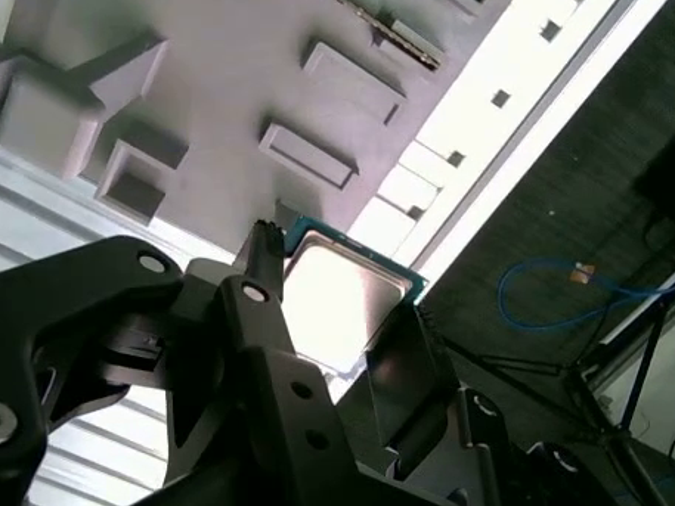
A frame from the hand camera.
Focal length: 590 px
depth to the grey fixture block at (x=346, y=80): 0.307 m
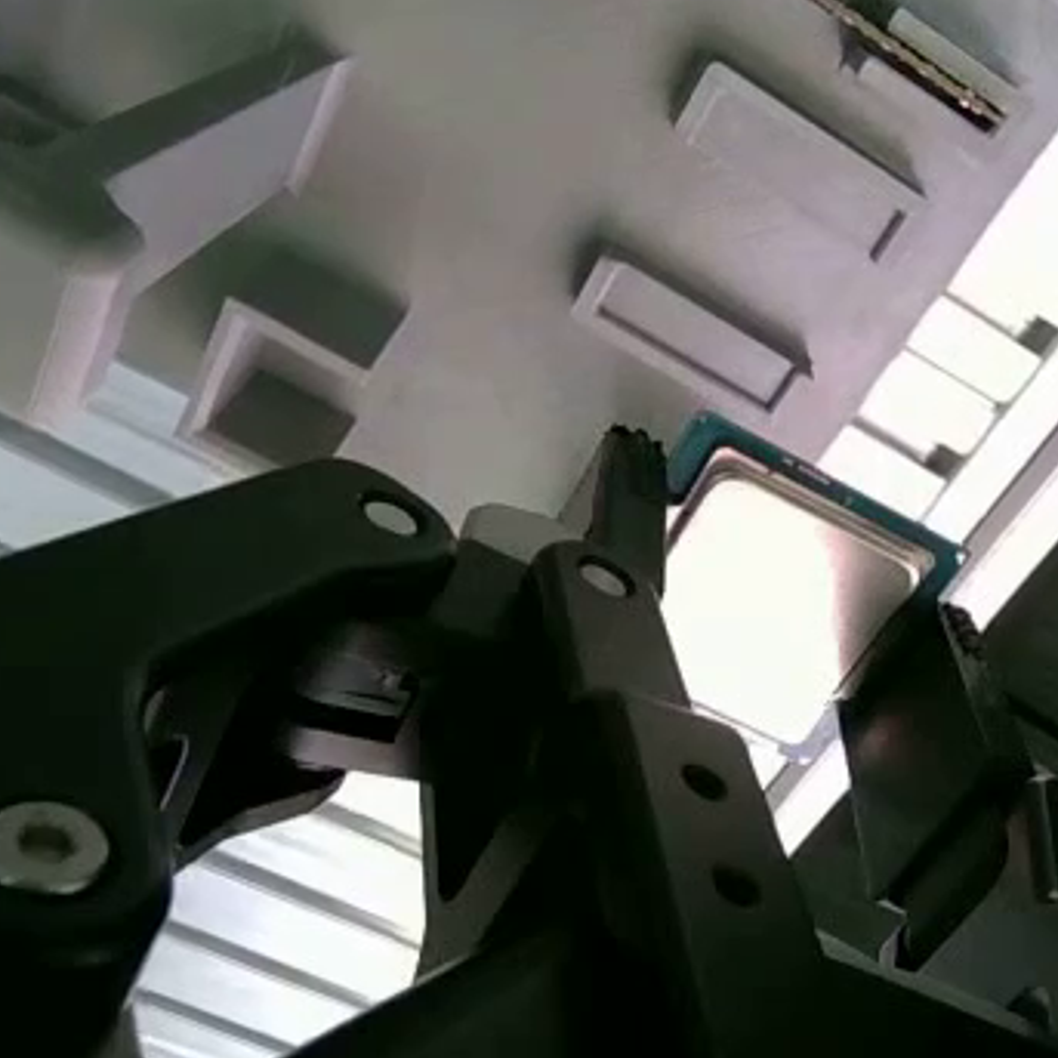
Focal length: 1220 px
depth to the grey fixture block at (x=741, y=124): 0.263 m
